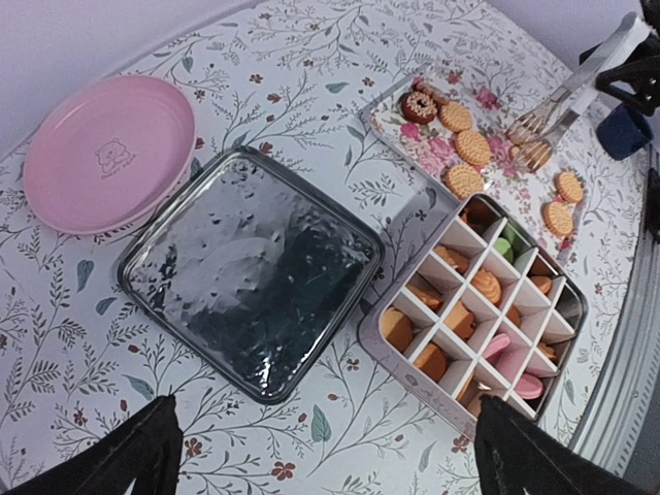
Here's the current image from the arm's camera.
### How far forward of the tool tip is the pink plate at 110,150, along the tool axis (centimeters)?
~26.4 centimeters

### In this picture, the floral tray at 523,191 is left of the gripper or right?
right

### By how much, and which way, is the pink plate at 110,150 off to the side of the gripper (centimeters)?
left 23.0 centimeters

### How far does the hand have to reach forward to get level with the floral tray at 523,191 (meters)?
~0.324 meters

